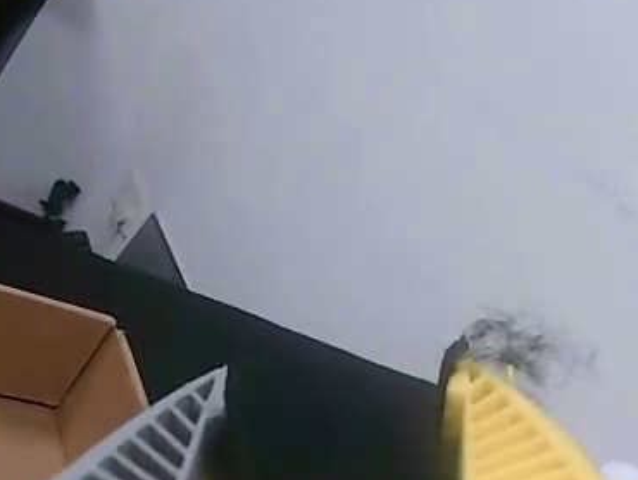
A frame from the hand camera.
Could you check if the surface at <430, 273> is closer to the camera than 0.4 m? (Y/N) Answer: N
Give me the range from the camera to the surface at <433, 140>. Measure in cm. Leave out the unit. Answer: 92.8
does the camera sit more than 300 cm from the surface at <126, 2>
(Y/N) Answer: N
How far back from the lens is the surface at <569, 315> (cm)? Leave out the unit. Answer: 75.7
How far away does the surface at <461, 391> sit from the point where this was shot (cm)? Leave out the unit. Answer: 12.1
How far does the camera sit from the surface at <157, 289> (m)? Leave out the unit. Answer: 0.504
